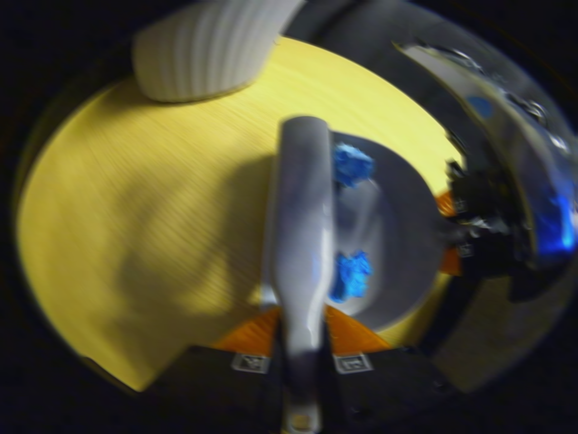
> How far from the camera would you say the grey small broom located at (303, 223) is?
Close to 9.8 cm.
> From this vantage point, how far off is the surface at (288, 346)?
Estimated at 7.8 cm.
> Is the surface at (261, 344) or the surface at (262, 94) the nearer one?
It's the surface at (261, 344).
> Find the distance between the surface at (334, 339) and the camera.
Roughly 7.8 cm from the viewpoint.
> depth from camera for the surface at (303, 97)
23.6 cm.
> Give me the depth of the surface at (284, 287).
Maybe 9.0 cm.
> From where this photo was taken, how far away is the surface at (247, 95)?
About 21.6 cm.
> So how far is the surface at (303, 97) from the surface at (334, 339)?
About 31.5 cm, straight-line.
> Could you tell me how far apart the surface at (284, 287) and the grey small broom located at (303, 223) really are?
Around 3.8 cm.
